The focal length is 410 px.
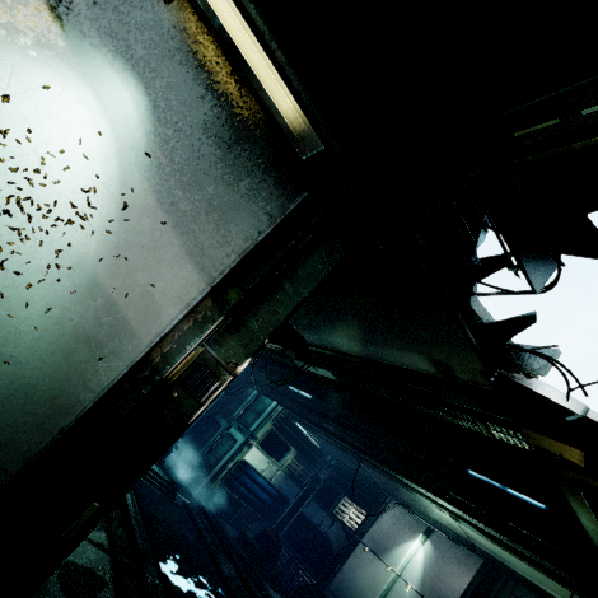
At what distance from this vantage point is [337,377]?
7165 millimetres

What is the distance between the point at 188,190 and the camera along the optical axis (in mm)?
2218

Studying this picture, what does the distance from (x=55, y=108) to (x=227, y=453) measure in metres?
14.1

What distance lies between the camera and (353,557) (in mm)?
12106

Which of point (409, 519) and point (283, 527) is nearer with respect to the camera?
point (409, 519)

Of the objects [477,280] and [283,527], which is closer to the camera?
[477,280]

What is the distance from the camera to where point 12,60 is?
1.82 metres

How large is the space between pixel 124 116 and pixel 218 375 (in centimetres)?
142

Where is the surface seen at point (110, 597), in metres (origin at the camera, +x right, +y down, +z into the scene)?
(-2.33, 3.68, 4.54)

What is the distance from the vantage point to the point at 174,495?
12176 millimetres

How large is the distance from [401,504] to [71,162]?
41.2 ft

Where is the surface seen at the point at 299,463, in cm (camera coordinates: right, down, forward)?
(0, 644, 1523)

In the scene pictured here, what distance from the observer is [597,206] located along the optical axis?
227cm

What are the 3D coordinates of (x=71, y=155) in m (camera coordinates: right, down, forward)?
(-1.07, -0.66, 1.94)

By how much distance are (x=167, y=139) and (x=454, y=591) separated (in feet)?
40.1

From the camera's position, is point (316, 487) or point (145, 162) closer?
point (145, 162)

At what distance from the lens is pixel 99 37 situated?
6.55 feet

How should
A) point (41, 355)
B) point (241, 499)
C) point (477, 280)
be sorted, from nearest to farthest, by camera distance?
1. point (41, 355)
2. point (477, 280)
3. point (241, 499)

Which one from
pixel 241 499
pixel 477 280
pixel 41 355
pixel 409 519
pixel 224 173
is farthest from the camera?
pixel 241 499

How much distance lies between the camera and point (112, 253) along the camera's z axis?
203cm

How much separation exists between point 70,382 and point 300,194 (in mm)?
1669

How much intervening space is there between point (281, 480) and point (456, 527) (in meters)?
7.03

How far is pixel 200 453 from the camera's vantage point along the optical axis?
15.4m
